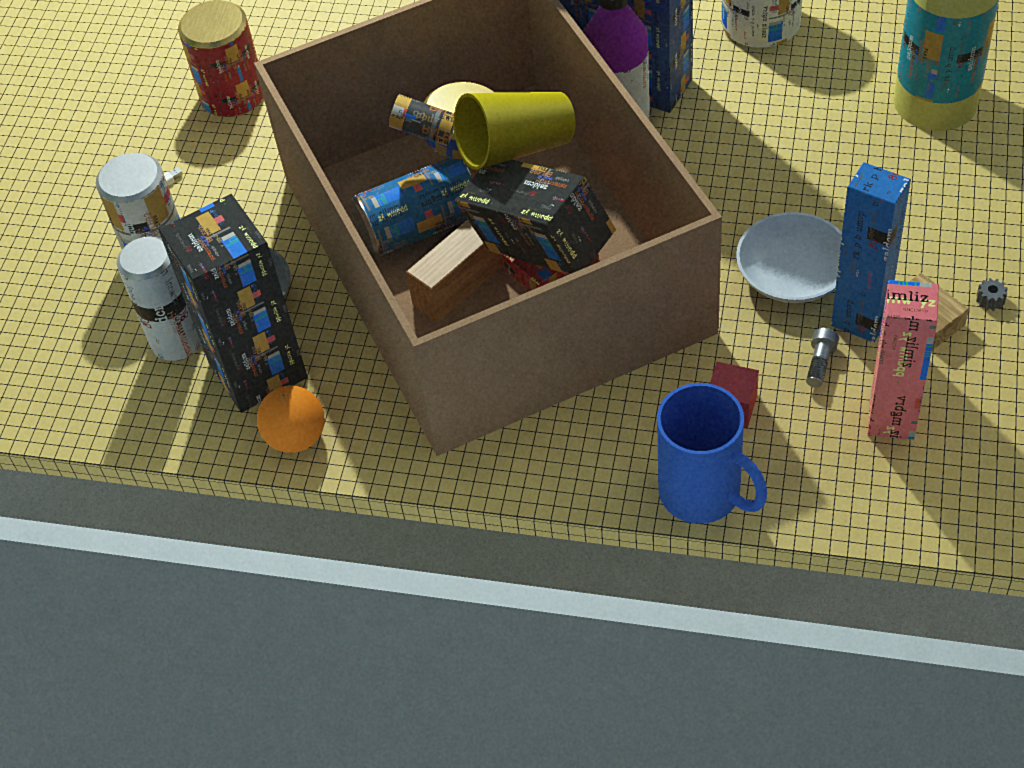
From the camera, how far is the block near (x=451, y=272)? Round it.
5 feet

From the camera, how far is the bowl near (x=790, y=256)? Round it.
6 feet

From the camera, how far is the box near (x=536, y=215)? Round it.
5 feet

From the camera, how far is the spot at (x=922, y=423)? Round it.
5 feet

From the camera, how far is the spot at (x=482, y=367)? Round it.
5 feet

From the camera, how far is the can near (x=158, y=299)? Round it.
5 feet

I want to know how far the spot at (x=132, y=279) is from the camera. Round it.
5 feet

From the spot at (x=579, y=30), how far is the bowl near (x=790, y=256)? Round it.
1 foot

